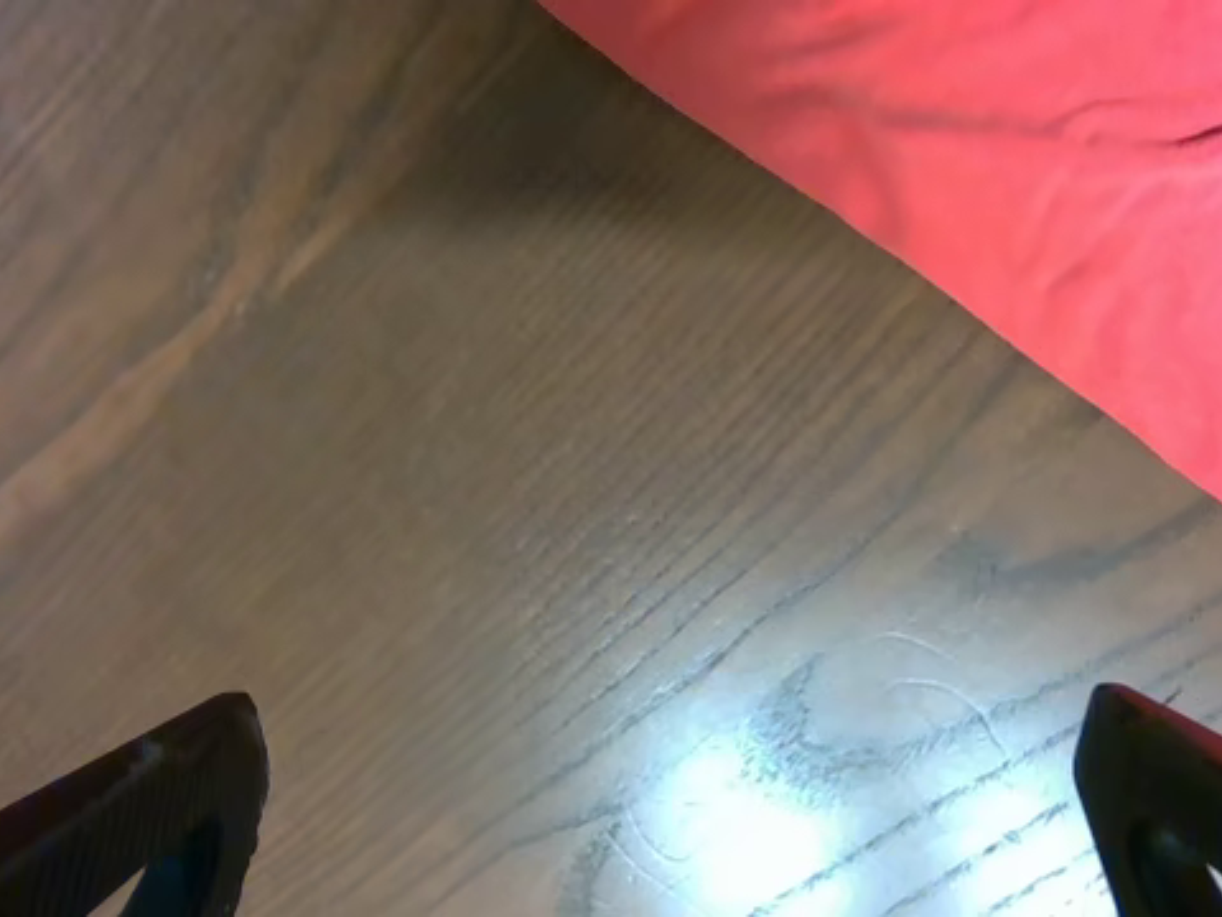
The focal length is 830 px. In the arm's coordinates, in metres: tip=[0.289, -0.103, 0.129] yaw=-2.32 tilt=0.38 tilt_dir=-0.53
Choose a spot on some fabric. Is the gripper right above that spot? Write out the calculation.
Fabric: at (1172, 177)
Spot straight below the gripper: (709, 550)
Error right in the picture ~ 0.119 m
Error up in the picture ~ 0.100 m
Picture right, in the arm's axes = (cos(yaw), sin(yaw)) = (cos(-2.32), sin(-2.32)) = (-0.681, -0.732)
Picture up, in the arm's axes = (-sin(yaw), cos(yaw)) = (0.732, -0.681)
Move = error right * picture right + error up * picture up = 0.119 * (-0.681, -0.732) + 0.100 * (0.732, -0.681) = (-0.008, -0.155) m
New position = tip + move = (0.289, -0.103) + (-0.008, -0.155) = (0.281, -0.258) m
Distance to move = sqrt((-0.008)**2 + (-0.155)**2) = 0.155 m
Lined up (within 0.02 m)? 0.155 >= 0.02, so no
